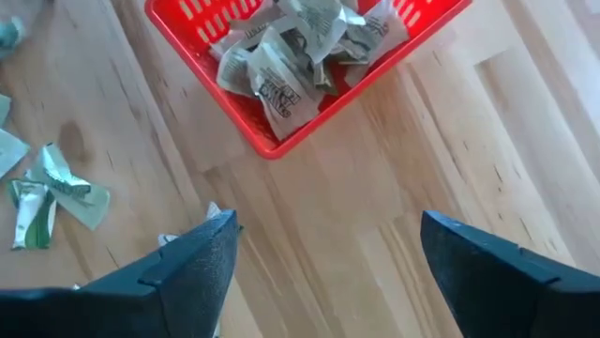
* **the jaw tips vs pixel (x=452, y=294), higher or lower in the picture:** higher
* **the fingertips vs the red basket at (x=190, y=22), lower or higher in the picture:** lower
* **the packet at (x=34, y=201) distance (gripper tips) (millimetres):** 212
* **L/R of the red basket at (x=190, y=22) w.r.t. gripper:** left
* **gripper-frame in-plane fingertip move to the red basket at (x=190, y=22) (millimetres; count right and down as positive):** (-80, -76)
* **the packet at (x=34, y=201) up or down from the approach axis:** down
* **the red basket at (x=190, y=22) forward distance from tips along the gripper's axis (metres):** 0.111
